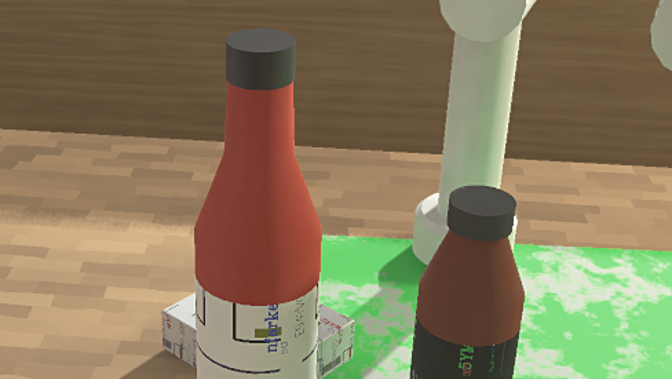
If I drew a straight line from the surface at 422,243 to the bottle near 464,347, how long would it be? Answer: 236 mm
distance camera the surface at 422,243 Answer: 738 mm
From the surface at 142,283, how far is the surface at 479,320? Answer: 288 mm
